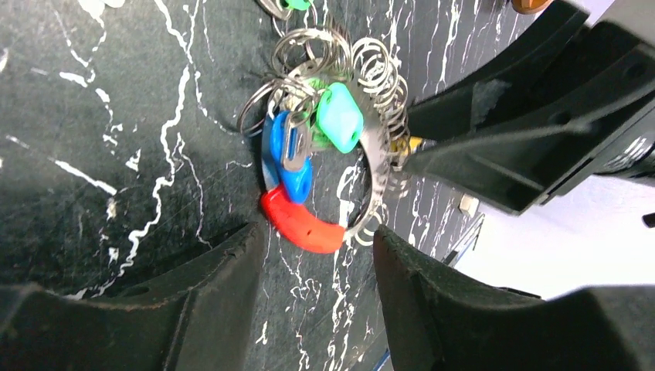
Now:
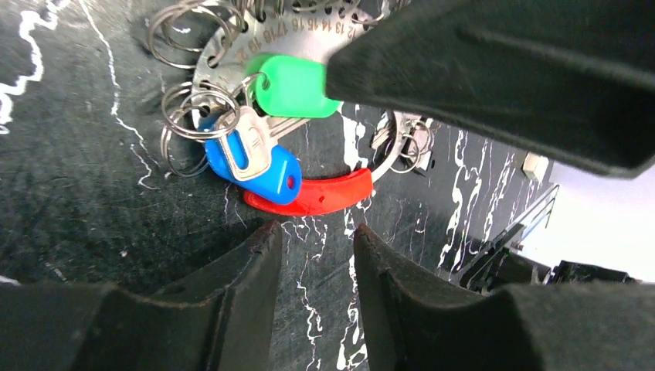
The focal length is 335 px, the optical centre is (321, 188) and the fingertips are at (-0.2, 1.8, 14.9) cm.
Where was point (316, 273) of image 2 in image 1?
[309, 322]
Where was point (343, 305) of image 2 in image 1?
[325, 344]
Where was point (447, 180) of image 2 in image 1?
[405, 229]
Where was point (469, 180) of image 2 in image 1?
[421, 225]
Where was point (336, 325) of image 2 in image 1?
[319, 361]
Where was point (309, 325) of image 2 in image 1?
[300, 365]
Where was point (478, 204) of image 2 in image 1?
[426, 242]
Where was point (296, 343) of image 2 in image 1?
out of view
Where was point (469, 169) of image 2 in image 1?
[421, 217]
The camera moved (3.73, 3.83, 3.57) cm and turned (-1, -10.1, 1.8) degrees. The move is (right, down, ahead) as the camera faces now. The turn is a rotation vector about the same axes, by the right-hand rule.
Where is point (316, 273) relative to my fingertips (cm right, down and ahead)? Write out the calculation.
Same point in image 1: (309, 322)
Lens distortion: small
Without the rotation = (309, 322) rotated by (1, 10.1, -1.8) degrees = (372, 316)
Disparity in x = 372 - 316 = 56 px
Pixels from centre = 372 - 321 = 51 px
Depth = (focal length × move right - pixels from centre × move ahead) / disparity = (335 × 3.73 - 51 × 3.57) / 56 = (1249.55 - 182.07) / 56 = 1067.48 / 56 = 19.1 cm
Right of the camera = (x - centre x) × depth / focal length = (316 - 321) × 19.1 / 335 = -0.3 cm
Down from the camera = (y - centre y) × depth / focal length = (273 - 188) × 19.1 / 335 = 4.8 cm
Offset = (right, down, depth) - fingertips = (-0.3, 4.8, 19.1) - (-0.2, 1.8, 14.9) = (-0.1, 3.0, 4.2) cm
Between the fingers? no
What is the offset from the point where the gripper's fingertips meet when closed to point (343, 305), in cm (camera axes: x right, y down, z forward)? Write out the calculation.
Same point in image 1: (325, 344)
Lens distortion: small
Without the rotation = (325, 344) rotated by (1, 10.1, -1.8) degrees = (389, 339)
Disparity in x = 389 - 343 = 46 px
Pixels from centre = 389 - 321 = 68 px
Depth = (focal length × move right - pixels from centre × move ahead) / disparity = (335 × 3.73 - 68 × 3.57) / 46 = (1249.55 - 242.76) / 46 = 1006.79 / 46 = 21.9 cm
Right of the camera = (x - centre x) × depth / focal length = (343 - 321) × 21.9 / 335 = 1.4 cm
Down from the camera = (y - centre y) × depth / focal length = (305 - 188) × 21.9 / 335 = 7.6 cm
Offset = (right, down, depth) - fingertips = (1.4, 7.6, 21.9) - (-0.2, 1.8, 14.9) = (1.6, 5.8, 7.0) cm
Between the fingers? no
